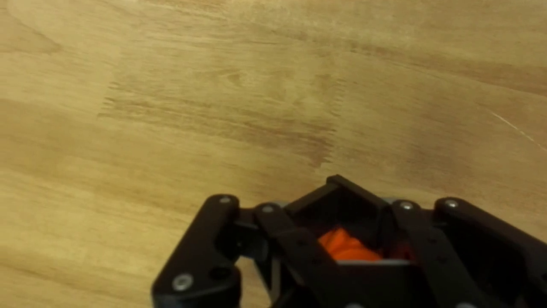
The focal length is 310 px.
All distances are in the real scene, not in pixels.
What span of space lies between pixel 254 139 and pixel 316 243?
94 mm

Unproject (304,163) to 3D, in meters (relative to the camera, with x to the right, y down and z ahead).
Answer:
(0.017, 0.004, 0.182)

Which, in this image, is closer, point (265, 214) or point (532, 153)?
point (265, 214)

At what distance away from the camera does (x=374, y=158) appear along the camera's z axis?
18.5 cm

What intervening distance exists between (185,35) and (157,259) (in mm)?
131

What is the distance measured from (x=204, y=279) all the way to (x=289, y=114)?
11.9 cm

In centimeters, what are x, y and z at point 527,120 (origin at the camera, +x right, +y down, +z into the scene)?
(15.7, -2.2, 19.5)

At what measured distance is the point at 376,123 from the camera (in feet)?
0.619

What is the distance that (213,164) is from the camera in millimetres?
178

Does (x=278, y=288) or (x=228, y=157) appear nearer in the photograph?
(x=278, y=288)

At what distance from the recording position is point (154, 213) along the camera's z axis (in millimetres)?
172

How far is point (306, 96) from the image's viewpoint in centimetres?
18.9

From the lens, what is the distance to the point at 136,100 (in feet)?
0.598

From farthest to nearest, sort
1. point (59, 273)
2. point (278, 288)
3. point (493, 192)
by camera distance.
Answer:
point (493, 192), point (59, 273), point (278, 288)

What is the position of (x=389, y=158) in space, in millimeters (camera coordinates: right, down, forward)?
(68, 1, 185)

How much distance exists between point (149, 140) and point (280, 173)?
0.077m

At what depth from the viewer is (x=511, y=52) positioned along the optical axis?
203mm

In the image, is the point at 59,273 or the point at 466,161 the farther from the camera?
the point at 466,161

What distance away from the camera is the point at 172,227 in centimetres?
17.1

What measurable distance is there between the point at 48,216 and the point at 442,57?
0.249m

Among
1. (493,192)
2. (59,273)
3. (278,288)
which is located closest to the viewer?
(278,288)

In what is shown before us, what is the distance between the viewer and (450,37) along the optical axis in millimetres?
202

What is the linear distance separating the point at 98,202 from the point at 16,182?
0.149ft
